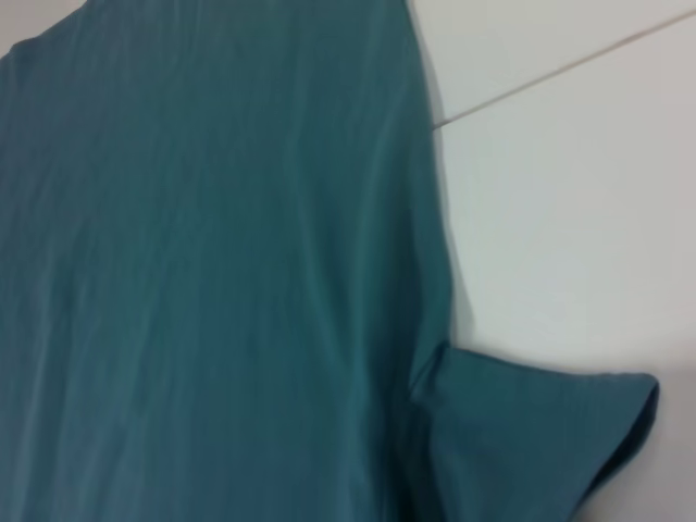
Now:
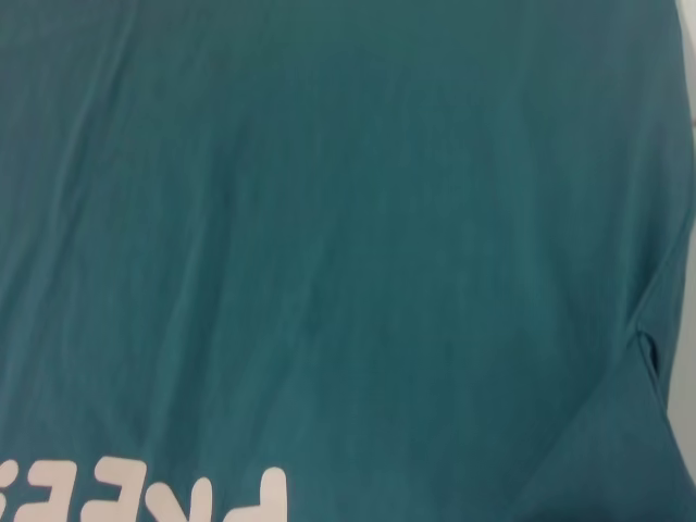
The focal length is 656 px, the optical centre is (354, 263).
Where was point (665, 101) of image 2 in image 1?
[411, 112]
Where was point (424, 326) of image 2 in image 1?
[235, 370]
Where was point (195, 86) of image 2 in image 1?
[42, 210]
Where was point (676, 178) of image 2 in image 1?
[426, 175]
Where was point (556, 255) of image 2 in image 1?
[337, 271]
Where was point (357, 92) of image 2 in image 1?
[172, 176]
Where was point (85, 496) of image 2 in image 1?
out of view
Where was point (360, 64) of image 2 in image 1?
[173, 151]
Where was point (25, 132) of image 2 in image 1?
out of view
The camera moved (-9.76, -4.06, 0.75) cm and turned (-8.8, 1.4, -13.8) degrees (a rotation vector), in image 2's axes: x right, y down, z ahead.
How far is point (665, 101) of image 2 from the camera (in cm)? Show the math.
Same point in image 1: (411, 112)
Lens distortion: small
Corrected for the turn = (411, 112) rotated by (8.8, -1.4, 13.8) degrees = (446, 20)
Parallax in x = 446 - 665 = -219 px
Pixels from centre = 446 - 354 = 92 px
Depth = (focal length * move right - pixels from centre * move ahead) / parallax = (656 * (-9.76) - 92 * 0.75) / (-219) = (-6402.56 - 69) / (-219) = -6471.56 / (-219) = 29.6 cm
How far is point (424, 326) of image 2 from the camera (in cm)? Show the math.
Same point in image 1: (235, 370)
Lens distortion: small
Corrected for the turn = (235, 370) rotated by (8.8, -1.4, 13.8) degrees = (210, 236)
Parallax in x = 210 - 424 = -214 px
Pixels from centre = 210 - 354 = -144 px
Depth = (focal length * move right - pixels from centre * move ahead) / parallax = (656 * (-9.76) - (-144) * 0.75) / (-214) = (-6402.56 - (-108)) / (-214) = -6294.56 / (-214) = 29.4 cm
